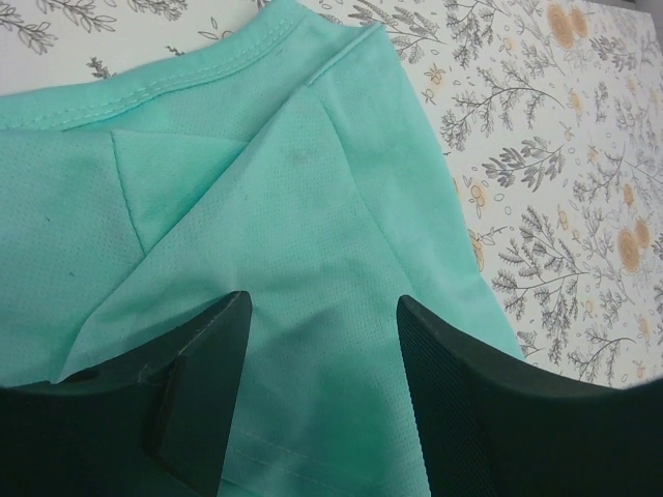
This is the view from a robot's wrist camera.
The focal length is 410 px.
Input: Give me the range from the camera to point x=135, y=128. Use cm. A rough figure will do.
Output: It's 14 cm away.
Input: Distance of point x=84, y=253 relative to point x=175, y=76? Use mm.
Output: Approximately 72 mm.
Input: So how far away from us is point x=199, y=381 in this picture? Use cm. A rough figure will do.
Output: Around 9 cm.
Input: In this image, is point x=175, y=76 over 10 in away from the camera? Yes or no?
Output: No.
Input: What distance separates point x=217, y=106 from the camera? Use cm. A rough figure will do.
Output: I'd say 16 cm.
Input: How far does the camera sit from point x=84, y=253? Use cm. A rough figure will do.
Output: I'd estimate 13 cm.
